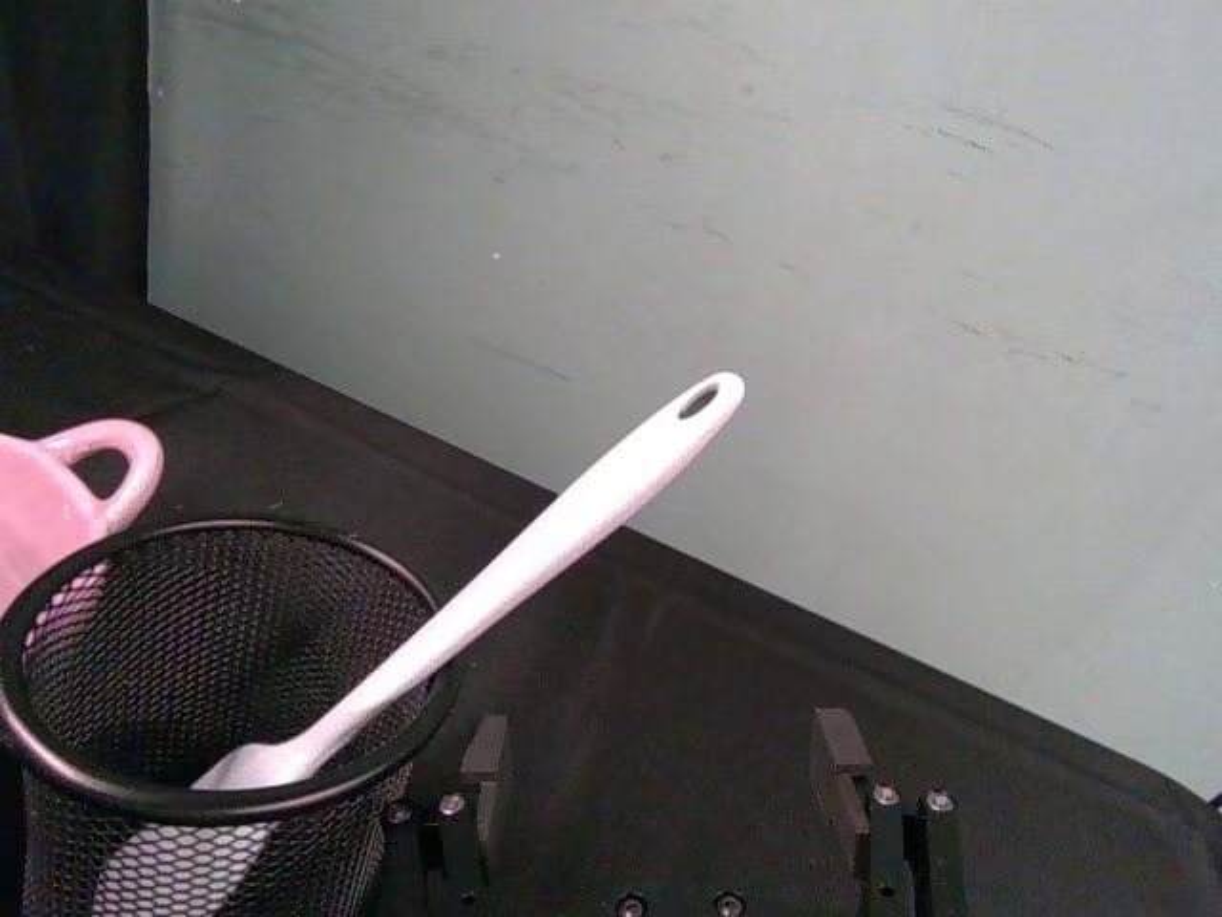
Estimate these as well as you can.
Operator: What does the handle located at (642, 463) measure across?
Robot: 1.2 centimeters
Operator: How long is the handle located at (642, 463) please?
A: 12.8 centimeters
B: 6.3 centimeters
Robot: A
